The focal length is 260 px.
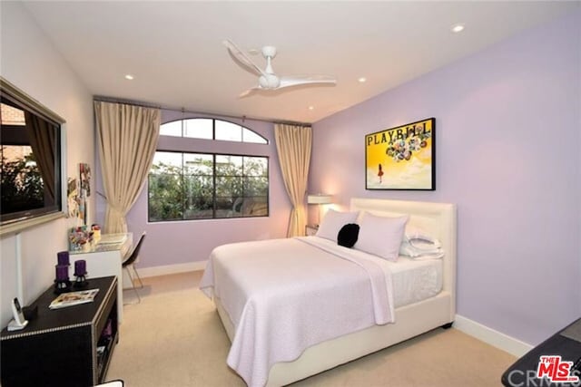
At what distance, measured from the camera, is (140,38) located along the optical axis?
7.50 feet

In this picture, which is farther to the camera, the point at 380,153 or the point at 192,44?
the point at 380,153

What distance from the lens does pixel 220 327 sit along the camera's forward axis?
2738 millimetres

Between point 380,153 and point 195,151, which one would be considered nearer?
point 380,153

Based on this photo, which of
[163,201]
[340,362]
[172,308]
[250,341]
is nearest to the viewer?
[250,341]

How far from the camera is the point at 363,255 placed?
270 centimetres

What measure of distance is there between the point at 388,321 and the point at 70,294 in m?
2.56

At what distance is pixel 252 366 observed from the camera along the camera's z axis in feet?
5.49

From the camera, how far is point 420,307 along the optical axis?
2.46 metres

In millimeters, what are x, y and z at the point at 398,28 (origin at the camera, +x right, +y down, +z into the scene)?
(886, -1361, 2143)

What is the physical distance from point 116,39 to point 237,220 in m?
3.25

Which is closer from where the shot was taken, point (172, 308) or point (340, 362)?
point (340, 362)

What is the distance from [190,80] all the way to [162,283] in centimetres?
296

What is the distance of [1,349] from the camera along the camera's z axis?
1.45 meters

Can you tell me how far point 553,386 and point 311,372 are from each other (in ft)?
4.78

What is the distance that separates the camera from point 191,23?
6.83 feet

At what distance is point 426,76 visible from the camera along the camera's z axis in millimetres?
2975

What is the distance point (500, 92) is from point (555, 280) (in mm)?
1634

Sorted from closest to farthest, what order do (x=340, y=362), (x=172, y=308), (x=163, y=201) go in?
1. (x=340, y=362)
2. (x=172, y=308)
3. (x=163, y=201)

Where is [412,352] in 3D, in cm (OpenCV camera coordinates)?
(108, 141, 230)

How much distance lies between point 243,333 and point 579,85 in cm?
297

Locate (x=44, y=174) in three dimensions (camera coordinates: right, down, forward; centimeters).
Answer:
(-187, -14, 197)

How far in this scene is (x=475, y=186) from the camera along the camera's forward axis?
2545mm
